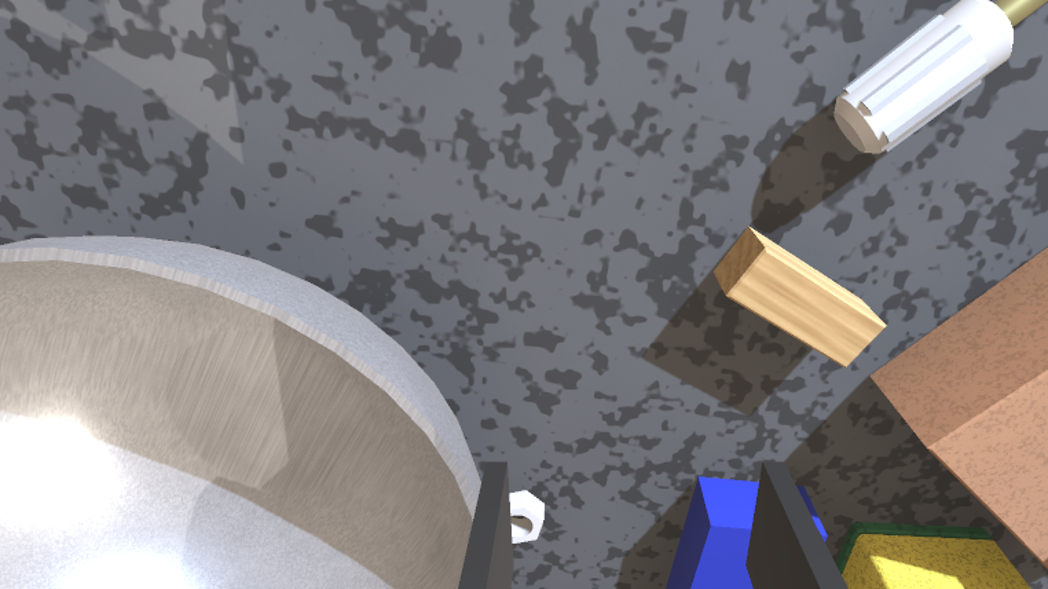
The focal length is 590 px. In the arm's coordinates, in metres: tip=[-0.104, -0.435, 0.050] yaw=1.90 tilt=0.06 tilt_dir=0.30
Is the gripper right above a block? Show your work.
Block: pixel (797, 297)
Going straight down, the gripper lands at: (606, 269)
Offset right in the image ≈ 0.059 m
Offset up in the image ≈ -0.001 m
Image right, in the arm's axes = (cos(yaw), sin(yaw)) = (cos(1.90), sin(1.90)) = (-0.323, 0.946)
Image up, in the arm's axes = (-sin(yaw), cos(yaw)) = (-0.946, -0.323)
Move = offset right · image right + offset up · image up = 0.059 · (-0.323, 0.946) + (-0.001) · (-0.946, -0.323) = (-0.018, 0.056) m
Goal = tip + move = (-0.104, -0.435) + (-0.018, 0.056) = (-0.122, -0.379) m
Distance to move = √((-0.018)² + 0.056²) = 0.059 m
Lined up (within 0.02 m)? 0.059 ≥ 0.02, so no
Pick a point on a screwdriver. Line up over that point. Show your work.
Screwdriver: pixel (929, 72)
Going straight down, the gripper lands at: (606, 269)
Offset right in the image ≈ 0.083 m
Offset up in the image ≈ 0.065 m
Image right, in the arm's axes = (cos(yaw), sin(yaw)) = (cos(1.90), sin(1.90)) = (-0.323, 0.946)
Image up, in the arm's axes = (-sin(yaw), cos(yaw)) = (-0.946, -0.323)
Move = offset right · image right + offset up · image up = 0.083 · (-0.323, 0.946) + 0.065 · (-0.946, -0.323) = (-0.088, 0.058) m
Goal = tip + move = (-0.104, -0.435) + (-0.088, 0.058) = (-0.192, -0.377) m
Distance to move = √((-0.088)² + 0.058²) = 0.105 m
Lined up before moving (within 0.02 m)? 0.105 ≥ 0.02, so no
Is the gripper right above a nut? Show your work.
Nut: pixel (530, 509)
Going straight down, the gripper lands at: (606, 269)
Offset right in the image ≈ -0.029 m
Offset up in the image ≈ -0.104 m
Image right, in the arm's axes = (cos(yaw), sin(yaw)) = (cos(1.90), sin(1.90)) = (-0.323, 0.946)
Image up, in the arm's axes = (-sin(yaw), cos(yaw)) = (-0.946, -0.323)
Move = offset right · image right + offset up · image up = -0.029 · (-0.323, 0.946) + (-0.104) · (-0.946, -0.323) = (0.108, 0.006) m
Goal = tip + move = (-0.104, -0.435) + (0.108, 0.006) = (0.004, -0.429) m
Distance to move = √(0.108² + 0.006²) = 0.108 m
Lined up (within 0.02 m)? 0.108 ≥ 0.02, so no
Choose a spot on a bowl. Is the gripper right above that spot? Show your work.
Bowl: pixel (216, 464)
Going straight down, the gripper lands at: (606, 269)
Offset right in the image ≈ -0.157 m
Offset up in the image ≈ -0.084 m
Image right, in the arm's axes = (cos(yaw), sin(yaw)) = (cos(1.90), sin(1.90)) = (-0.323, 0.946)
Image up, in the arm's axes = (-sin(yaw), cos(yaw)) = (-0.946, -0.323)
Move = offset right · image right + offset up · image up = -0.157 · (-0.323, 0.946) + (-0.084) · (-0.946, -0.323) = (0.130, -0.121) m
Goal = tip + move = (-0.104, -0.435) + (0.130, -0.121) = (0.026, -0.556) m
Distance to move = √(0.130² + (-0.121)²) = 0.178 m
Lined up (within 0.02 m)? 0.178 ≥ 0.02, so no
